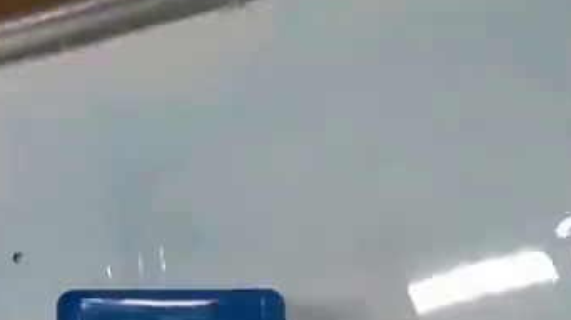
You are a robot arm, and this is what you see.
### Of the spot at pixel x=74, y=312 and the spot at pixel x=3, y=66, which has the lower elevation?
spot at pixel x=3, y=66

